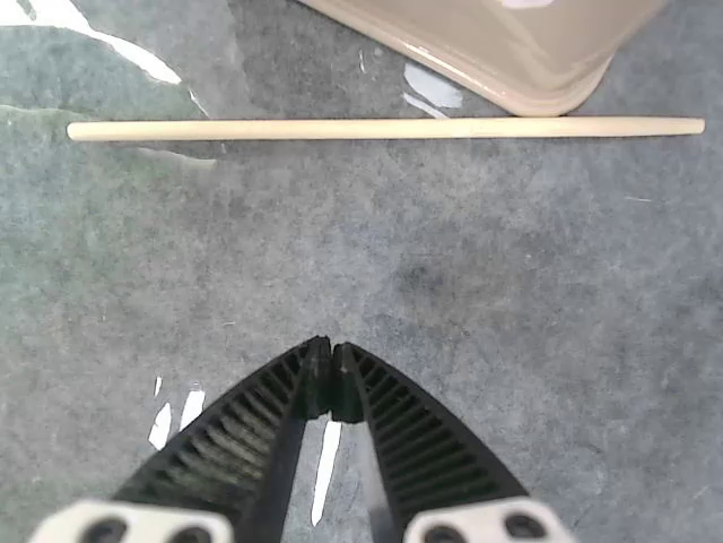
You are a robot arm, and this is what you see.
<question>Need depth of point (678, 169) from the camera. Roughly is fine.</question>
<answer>15 cm, roughly.</answer>
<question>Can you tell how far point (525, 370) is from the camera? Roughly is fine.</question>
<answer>Estimated at 16 cm.</answer>
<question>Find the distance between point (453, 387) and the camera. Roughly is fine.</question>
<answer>Close to 16 cm.</answer>
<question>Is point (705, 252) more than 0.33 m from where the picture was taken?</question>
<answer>no</answer>
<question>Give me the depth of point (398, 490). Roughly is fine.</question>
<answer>Maybe 8 cm.</answer>
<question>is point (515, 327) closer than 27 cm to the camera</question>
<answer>yes</answer>
